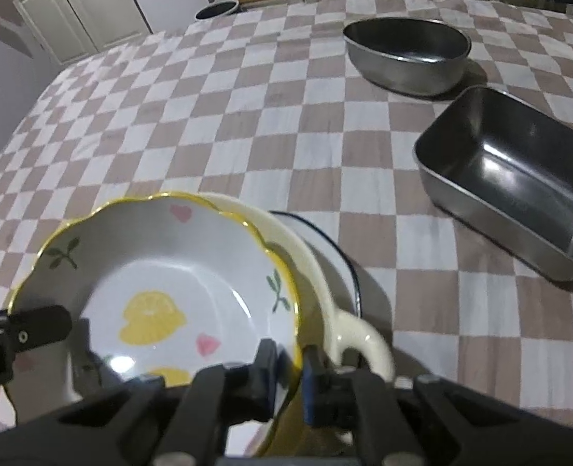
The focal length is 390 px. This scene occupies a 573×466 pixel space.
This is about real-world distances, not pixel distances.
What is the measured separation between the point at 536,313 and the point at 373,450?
0.193 metres

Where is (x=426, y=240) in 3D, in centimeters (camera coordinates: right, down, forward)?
(9.1, 0.4, 23.9)

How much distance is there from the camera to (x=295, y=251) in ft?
0.553

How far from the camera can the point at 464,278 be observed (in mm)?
218

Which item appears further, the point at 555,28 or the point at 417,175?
the point at 555,28

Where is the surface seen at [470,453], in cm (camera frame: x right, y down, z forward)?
(3.2, 3.7, 5.3)

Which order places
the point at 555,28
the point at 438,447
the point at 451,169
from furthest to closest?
the point at 555,28
the point at 451,169
the point at 438,447

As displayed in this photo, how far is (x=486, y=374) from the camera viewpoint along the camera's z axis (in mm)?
184

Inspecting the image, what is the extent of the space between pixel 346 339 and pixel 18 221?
0.400 metres

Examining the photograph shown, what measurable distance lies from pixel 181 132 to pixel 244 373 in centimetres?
31.3

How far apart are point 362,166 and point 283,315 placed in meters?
0.162

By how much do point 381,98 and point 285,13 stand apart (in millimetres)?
239

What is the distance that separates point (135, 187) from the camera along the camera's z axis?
1.101 feet

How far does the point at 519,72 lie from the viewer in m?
0.311

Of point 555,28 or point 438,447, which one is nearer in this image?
point 438,447

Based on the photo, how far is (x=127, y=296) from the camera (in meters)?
0.191

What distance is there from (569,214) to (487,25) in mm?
275

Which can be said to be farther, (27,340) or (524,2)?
(524,2)

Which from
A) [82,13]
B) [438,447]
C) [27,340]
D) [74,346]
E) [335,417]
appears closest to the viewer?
[438,447]

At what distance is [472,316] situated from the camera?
204 mm

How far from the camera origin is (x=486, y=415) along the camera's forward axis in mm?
67

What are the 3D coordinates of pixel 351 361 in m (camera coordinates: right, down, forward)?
(0.026, 0.050, 0.144)

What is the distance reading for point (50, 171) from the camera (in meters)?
0.400
